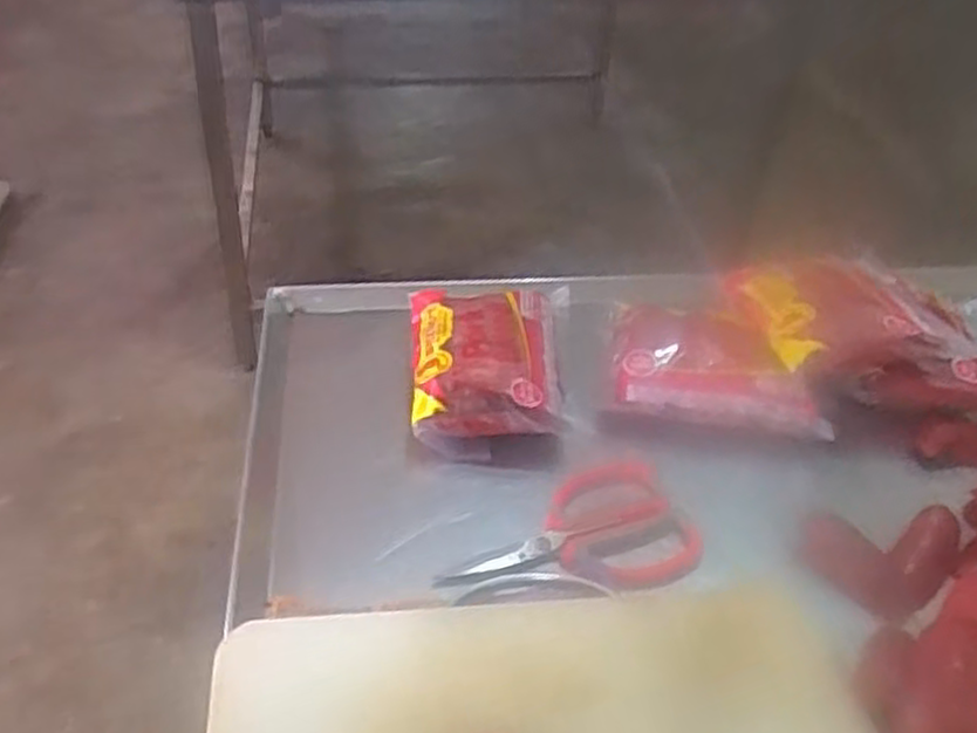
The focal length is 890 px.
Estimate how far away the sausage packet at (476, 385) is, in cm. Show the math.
Endpoints: (484, 293), (484, 462)
Real size: about 11.3 cm
Size in the image = 462 - 293 = 169 px
Depth = focal length * real size / size in the image = 890 * 11.3 / 169 = 59.5 cm
